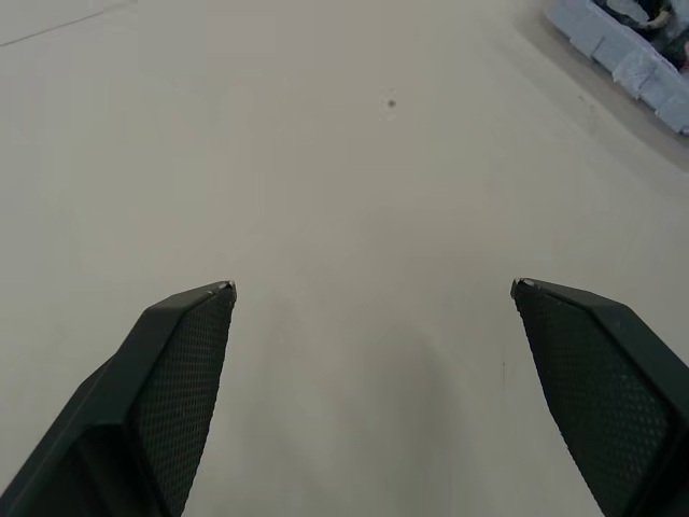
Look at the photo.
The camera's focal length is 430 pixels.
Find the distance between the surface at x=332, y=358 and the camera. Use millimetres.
132 mm
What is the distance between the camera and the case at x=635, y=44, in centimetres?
17.7 cm
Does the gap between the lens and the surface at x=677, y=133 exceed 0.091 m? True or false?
True
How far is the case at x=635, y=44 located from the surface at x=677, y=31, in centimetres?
3.8 cm
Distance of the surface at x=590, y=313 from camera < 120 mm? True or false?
True
